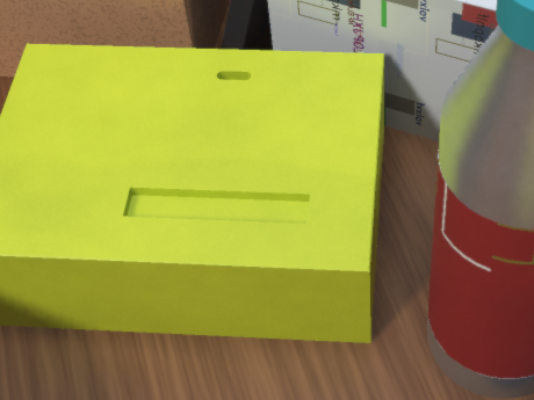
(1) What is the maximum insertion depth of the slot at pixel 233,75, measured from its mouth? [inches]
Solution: 0.2 inches
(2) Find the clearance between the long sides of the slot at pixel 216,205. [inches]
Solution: 0.5 inches
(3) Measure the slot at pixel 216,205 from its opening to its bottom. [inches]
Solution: 0.2 inches
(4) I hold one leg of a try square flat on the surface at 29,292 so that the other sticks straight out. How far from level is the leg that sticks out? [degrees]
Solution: 0 degrees
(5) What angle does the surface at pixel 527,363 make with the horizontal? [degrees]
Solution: 90 degrees
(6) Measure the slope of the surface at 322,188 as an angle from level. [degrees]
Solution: 0 degrees
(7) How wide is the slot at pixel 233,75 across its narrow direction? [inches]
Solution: 0.2 inches
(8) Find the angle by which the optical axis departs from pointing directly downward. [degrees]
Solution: 39 degrees
